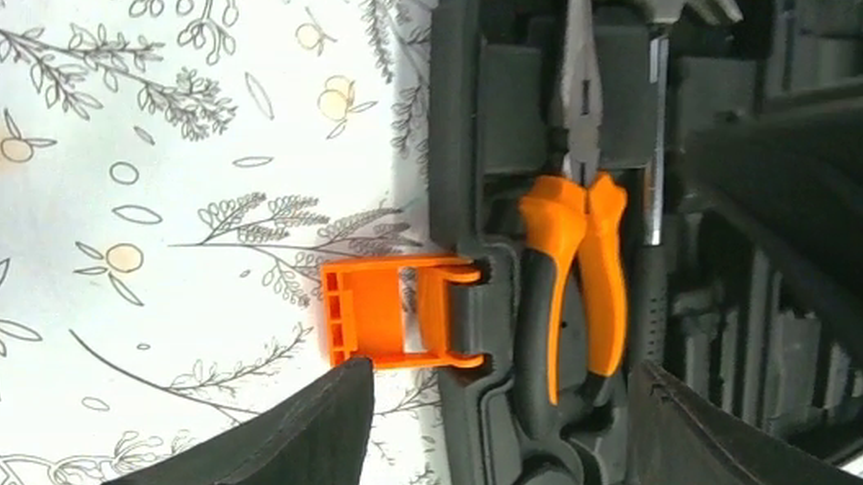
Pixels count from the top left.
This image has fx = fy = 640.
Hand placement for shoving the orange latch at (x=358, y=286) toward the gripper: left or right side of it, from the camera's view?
left
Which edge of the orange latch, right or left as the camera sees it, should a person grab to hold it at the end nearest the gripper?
right
